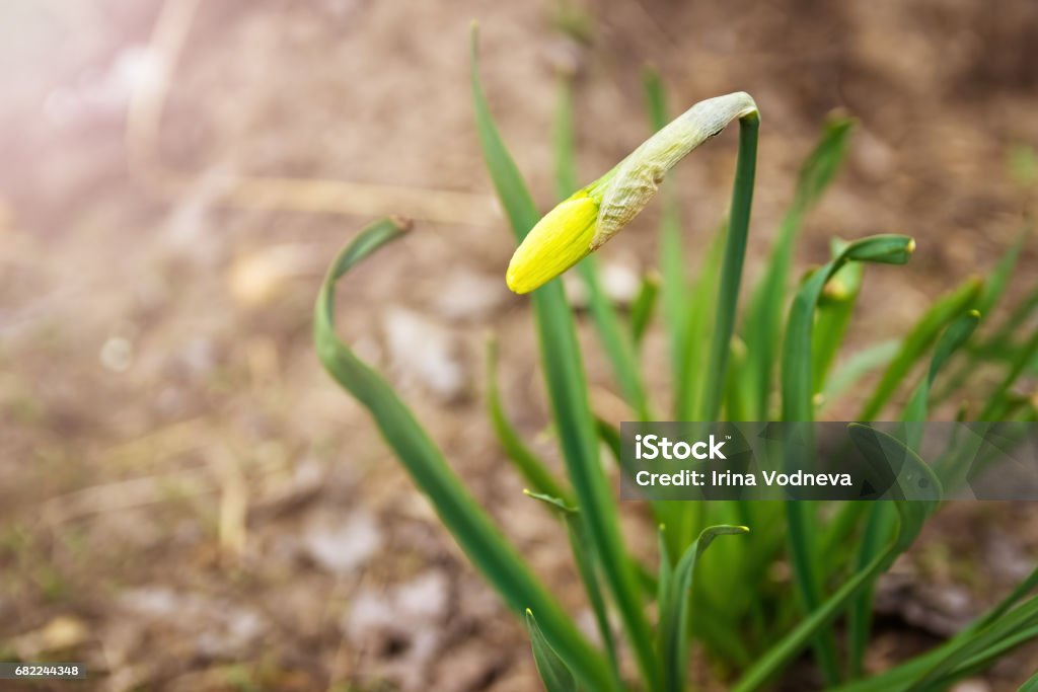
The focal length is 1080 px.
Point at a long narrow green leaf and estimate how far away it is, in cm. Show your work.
Location: (881, 510)
Opposite edges: (850, 675), (971, 310)
Apparent size = √((971 − 850)² + (675 − 310)²) = 385 px
Physical size ≈ 9.5 cm
Distance from the camera = focal length × physical size / apparent size = 1080 × 9.5 / 385 = 26.6 cm
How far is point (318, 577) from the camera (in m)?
0.395
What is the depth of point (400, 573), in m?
0.393
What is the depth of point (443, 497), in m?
0.274
